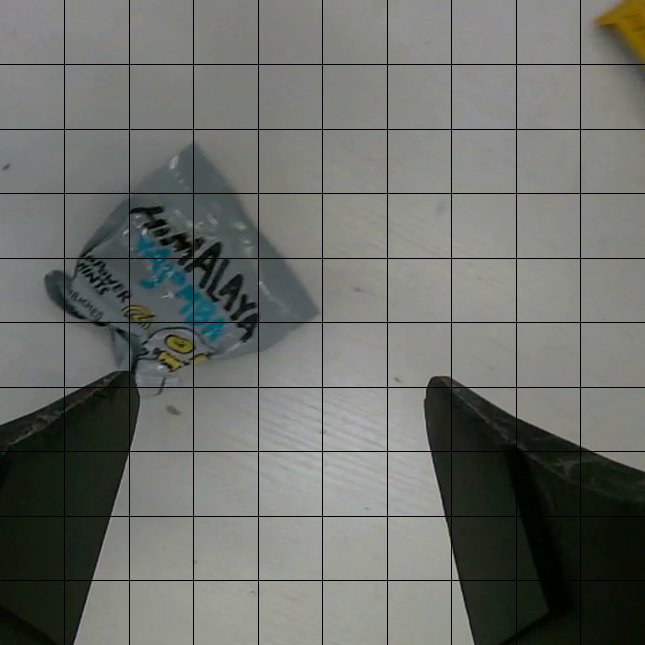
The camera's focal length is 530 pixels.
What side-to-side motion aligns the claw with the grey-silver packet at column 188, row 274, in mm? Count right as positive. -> -42
